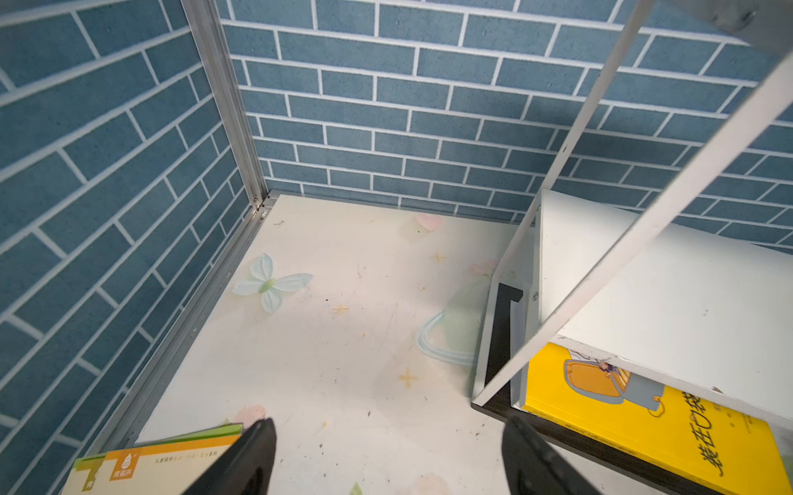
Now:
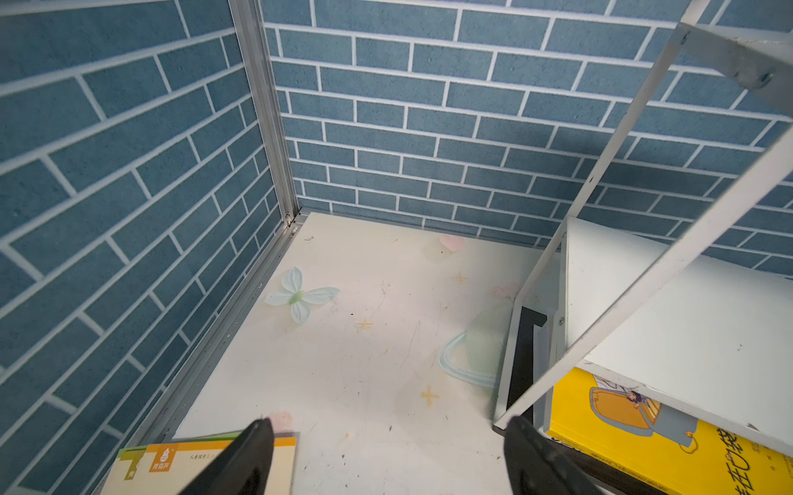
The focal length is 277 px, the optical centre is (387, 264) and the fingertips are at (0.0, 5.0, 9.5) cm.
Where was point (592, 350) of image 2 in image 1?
[565, 323]
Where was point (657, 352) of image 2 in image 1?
[628, 323]
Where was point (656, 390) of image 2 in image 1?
[627, 360]
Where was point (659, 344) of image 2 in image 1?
[630, 314]
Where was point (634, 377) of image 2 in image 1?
[606, 348]
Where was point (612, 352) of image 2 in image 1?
[585, 326]
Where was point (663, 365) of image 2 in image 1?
[636, 335]
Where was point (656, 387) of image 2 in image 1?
[628, 358]
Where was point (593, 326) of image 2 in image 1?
[566, 300]
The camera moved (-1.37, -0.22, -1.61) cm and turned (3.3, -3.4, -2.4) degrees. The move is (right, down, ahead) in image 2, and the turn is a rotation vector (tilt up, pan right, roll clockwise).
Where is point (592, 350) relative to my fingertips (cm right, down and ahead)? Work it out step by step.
In image 1: (565, 323)
Lens distortion: small
Corrected for the turn = (565, 323) rotated by (-3.3, 3.4, 2.4) degrees = (589, 351)
Disparity in x = 589 - 592 = -3 px, too small to triangulate
Depth: about 20.1 cm
Right of the camera: about 14.9 cm
Down from the camera: about 5.8 cm
From the fingertips = (right, down, depth) - fingertips = (14.9, 5.8, 20.1) - (0.0, 5.0, 9.5) = (14.9, 0.8, 10.6) cm
Between the fingers? no
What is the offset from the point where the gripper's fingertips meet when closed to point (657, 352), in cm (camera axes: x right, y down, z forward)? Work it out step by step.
In image 1: (628, 323)
Lens distortion: small
Corrected for the turn = (628, 323) rotated by (-3.3, 3.4, 2.4) degrees = (659, 355)
Disparity in y = 355 - 352 = 3 px, too small to triangulate
Depth: about 22.4 cm
Right of the camera: about 21.9 cm
Down from the camera: about 6.7 cm
From the fingertips = (right, down, depth) - fingertips = (21.9, 6.7, 22.4) - (0.0, 5.0, 9.5) = (21.9, 1.7, 12.9) cm
Between the fingers? no
